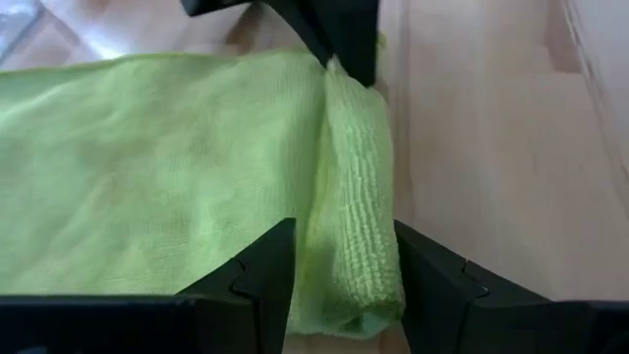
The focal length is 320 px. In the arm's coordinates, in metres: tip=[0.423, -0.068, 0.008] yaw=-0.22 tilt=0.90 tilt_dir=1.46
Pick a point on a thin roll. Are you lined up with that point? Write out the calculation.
Thin roll: pixel (356, 236)
Where the gripper would land, going straight down: (346, 235)
Offset right in the picture ≈ 0.004 m
Offset up in the picture ≈ -0.005 m
Picture right, in the arm's axes = (cos(yaw), sin(yaw)) = (cos(-0.22), sin(-0.22)) = (0.976, -0.218)
Picture up, in the arm's axes = (-sin(yaw), cos(yaw)) = (0.218, 0.976)
Move = offset right * picture right + offset up * picture up = 0.004 * (0.976, -0.218) + (-0.005) * (0.218, 0.976) = (0.003, -0.006) m
Goal = tip + move = (0.423, -0.068) + (0.003, -0.006) = (0.426, -0.074) m
Distance to move = sqrt(0.003^2 + (-0.006)^2) = 0.007 m
Lined up (within 0.02 m)? 0.007 < 0.02, so yes
